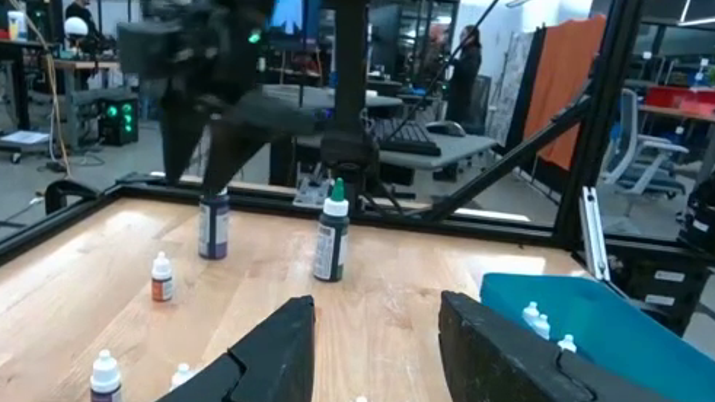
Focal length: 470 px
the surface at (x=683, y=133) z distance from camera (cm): 350.2
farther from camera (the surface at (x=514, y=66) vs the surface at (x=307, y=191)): surface at (x=514, y=66)
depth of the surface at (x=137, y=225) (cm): 64.7
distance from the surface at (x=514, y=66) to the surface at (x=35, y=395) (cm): 396.4
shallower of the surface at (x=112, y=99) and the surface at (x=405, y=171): surface at (x=405, y=171)
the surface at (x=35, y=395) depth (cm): 31.1
